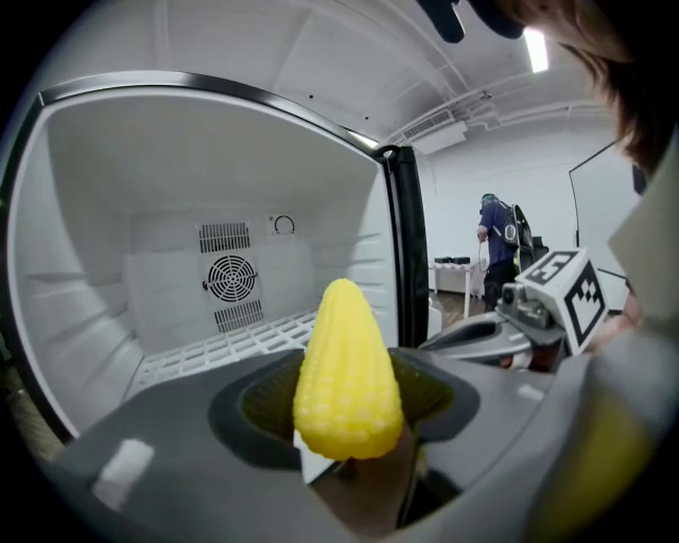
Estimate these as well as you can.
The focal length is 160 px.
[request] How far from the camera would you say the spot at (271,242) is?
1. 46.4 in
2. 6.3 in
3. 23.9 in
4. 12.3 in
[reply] 4. 12.3 in
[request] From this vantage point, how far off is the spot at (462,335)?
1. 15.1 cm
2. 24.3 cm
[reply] 1. 15.1 cm
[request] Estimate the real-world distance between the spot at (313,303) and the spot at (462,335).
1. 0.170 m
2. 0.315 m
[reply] 2. 0.315 m
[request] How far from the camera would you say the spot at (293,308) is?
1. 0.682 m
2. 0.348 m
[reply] 2. 0.348 m
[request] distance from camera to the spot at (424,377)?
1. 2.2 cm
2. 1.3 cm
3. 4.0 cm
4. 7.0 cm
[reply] 4. 7.0 cm
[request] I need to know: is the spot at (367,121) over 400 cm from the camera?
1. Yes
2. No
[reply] 2. No
